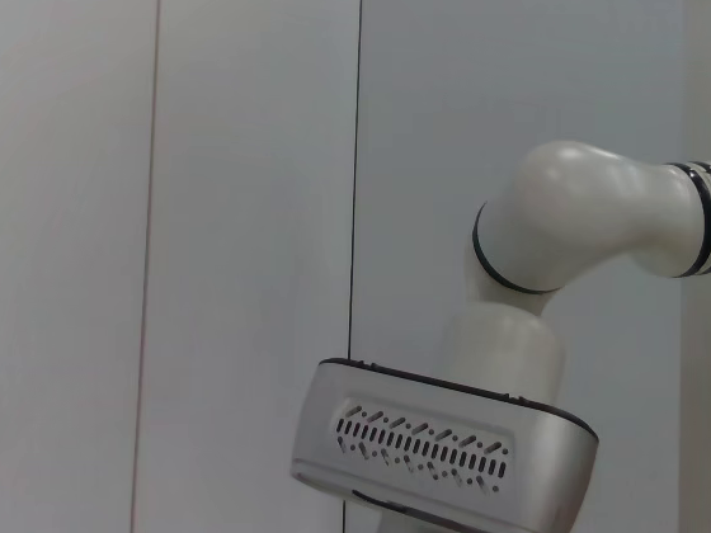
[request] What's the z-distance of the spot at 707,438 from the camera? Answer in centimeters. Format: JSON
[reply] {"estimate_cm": 146.4}
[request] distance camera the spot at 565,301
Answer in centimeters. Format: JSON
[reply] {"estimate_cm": 87.7}
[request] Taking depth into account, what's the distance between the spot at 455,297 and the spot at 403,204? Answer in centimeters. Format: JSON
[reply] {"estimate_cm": 12.8}
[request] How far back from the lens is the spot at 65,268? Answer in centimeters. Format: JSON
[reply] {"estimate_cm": 54.0}
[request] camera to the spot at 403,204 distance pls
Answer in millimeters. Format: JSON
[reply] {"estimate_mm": 936}
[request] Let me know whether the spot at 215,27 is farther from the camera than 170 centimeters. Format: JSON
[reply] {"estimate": false}
